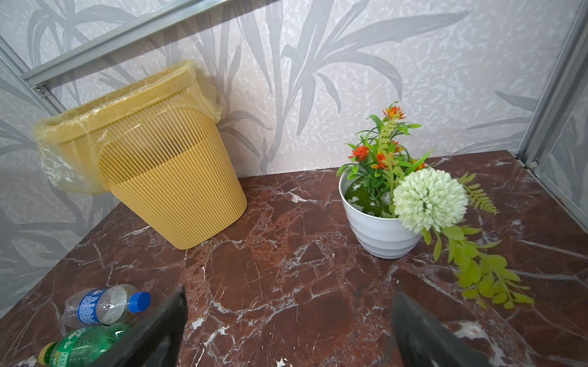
> What's the hand-relative offset to the green bottle near (82, 346)?
left 30.1 cm, down 25.2 cm and forward 11.5 cm
> What's the distance from the claw tips to the white pot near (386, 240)?
23.3 cm
> how do i move the hand so it points straight at the blue-capped bottle near (105, 306), left/right and up/down
left 30.9 cm and down 24.8 cm
> how far sideways is the bin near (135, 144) from the tool tip
left 22.2 cm
> how far ahead along the gripper direction is the bin
24.4 cm
> Depth reading at the blue-capped bottle near (105, 306)?
35.6 cm
